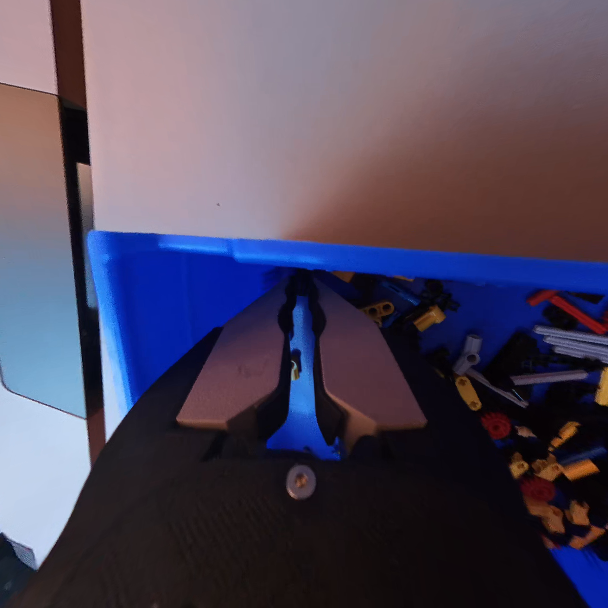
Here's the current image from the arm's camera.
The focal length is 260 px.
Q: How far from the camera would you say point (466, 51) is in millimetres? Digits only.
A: 112
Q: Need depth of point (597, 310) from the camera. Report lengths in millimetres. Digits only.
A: 130
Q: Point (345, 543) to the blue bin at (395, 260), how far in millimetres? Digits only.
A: 50
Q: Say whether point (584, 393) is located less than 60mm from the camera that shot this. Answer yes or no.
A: no
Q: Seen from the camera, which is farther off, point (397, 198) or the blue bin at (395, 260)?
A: point (397, 198)
